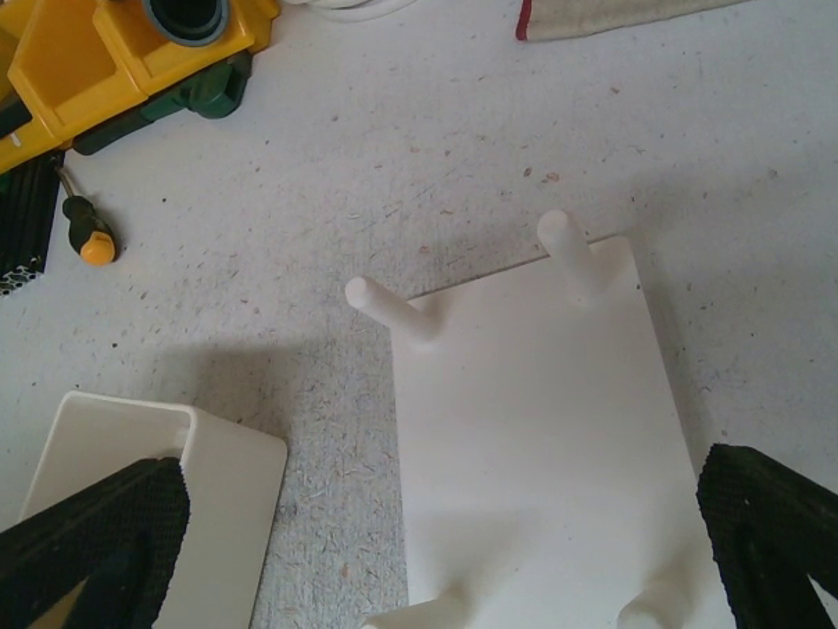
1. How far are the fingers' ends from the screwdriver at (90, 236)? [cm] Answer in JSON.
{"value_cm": 42}
